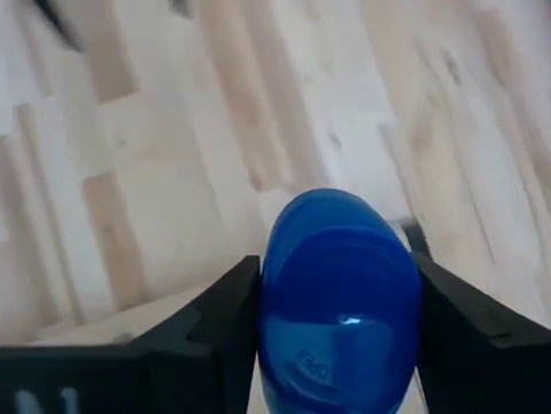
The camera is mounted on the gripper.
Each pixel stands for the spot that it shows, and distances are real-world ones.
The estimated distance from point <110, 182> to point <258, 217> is 0.163 m.
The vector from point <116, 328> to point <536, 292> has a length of 0.440 m.
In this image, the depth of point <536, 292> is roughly 0.397 m.
